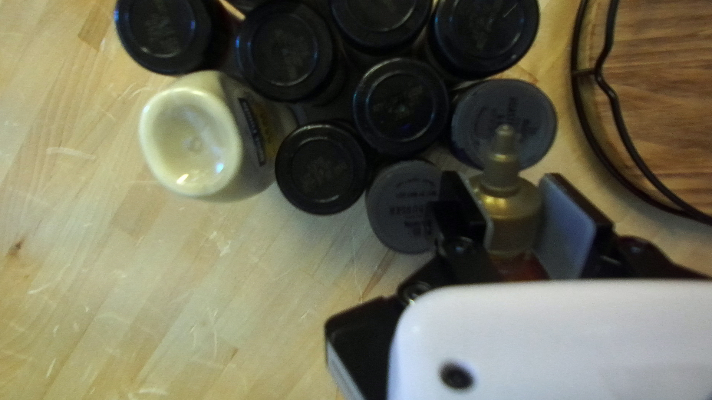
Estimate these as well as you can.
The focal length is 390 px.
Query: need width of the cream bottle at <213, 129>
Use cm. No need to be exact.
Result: 6
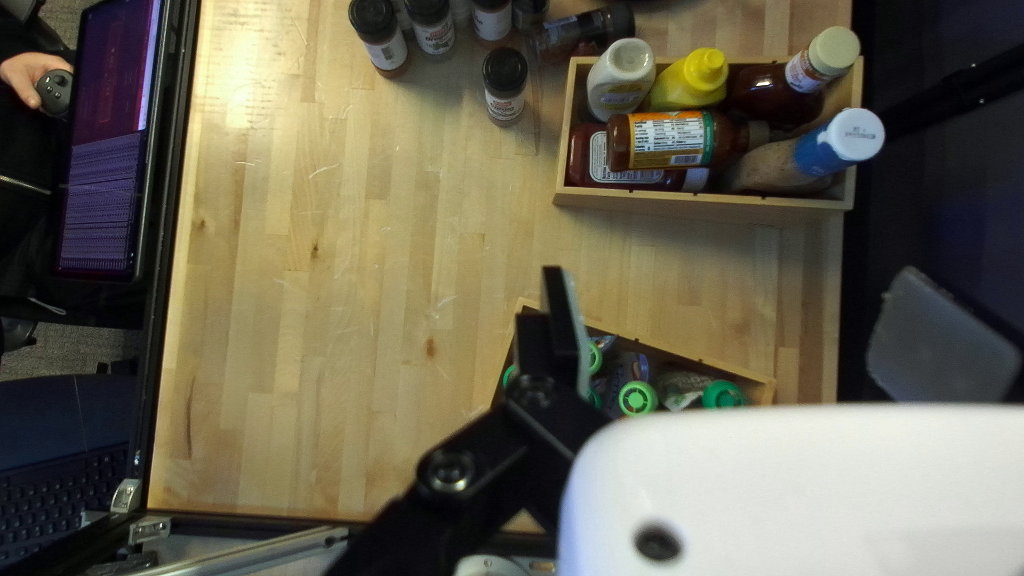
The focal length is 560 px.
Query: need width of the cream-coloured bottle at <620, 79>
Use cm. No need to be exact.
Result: 6
